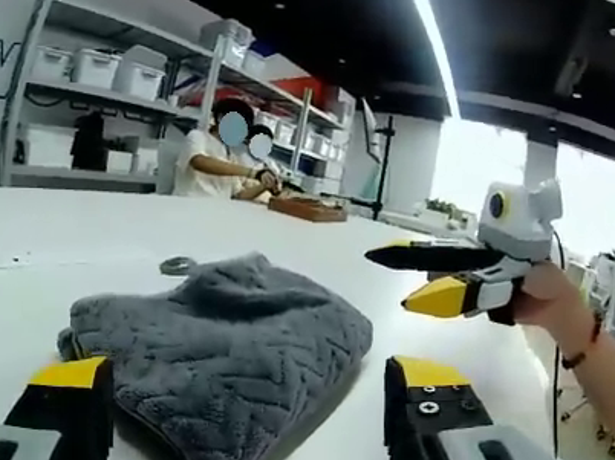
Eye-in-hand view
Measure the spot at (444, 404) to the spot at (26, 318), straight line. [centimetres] 40 centimetres
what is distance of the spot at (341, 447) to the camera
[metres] 0.20 metres
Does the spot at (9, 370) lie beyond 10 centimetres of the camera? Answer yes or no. yes
